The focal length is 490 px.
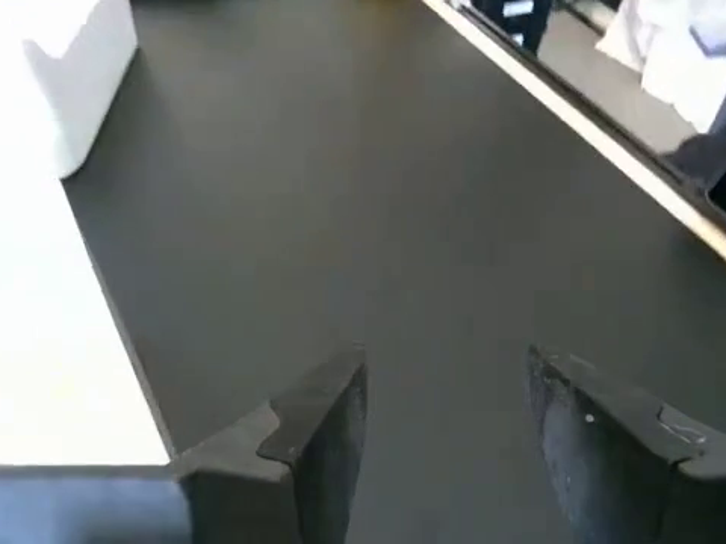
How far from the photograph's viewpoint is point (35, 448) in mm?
179

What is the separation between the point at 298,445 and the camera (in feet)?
0.207

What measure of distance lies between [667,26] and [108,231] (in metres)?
2.317

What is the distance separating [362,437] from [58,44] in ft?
0.899

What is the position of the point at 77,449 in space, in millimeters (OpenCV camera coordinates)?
(-100, 63, 180)

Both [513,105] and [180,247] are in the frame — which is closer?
[180,247]

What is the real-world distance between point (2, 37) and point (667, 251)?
1.158 feet

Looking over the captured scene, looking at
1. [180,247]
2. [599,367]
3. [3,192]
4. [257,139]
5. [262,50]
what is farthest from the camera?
[262,50]

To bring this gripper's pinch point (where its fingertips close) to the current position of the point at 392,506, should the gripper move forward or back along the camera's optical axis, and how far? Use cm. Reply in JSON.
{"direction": "forward", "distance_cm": 7.4}

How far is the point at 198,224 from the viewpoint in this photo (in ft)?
0.897

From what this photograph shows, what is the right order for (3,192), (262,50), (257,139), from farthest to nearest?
(262,50) → (257,139) → (3,192)

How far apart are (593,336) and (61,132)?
297 millimetres

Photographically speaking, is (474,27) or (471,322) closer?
(471,322)

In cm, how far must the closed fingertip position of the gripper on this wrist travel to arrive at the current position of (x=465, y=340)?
12.8

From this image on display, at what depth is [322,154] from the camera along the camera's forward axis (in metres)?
0.313

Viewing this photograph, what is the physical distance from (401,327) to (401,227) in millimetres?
66

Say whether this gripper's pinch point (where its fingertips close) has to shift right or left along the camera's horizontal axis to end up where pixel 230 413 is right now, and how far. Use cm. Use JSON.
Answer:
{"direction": "left", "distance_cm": 7.4}

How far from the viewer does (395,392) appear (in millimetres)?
213

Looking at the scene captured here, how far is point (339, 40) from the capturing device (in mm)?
404

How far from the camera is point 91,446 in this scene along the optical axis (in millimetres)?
180

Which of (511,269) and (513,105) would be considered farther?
(513,105)

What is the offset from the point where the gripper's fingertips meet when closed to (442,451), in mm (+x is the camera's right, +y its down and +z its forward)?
(13, 52, 87)

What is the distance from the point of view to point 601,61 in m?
2.056

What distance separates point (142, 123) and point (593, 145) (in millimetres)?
303

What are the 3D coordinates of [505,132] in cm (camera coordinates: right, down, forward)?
(10.1, -9.8, 33.7)

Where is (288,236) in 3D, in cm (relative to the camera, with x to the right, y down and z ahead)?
(-4.0, -1.9, 27.0)

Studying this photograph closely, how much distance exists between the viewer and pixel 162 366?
0.220m
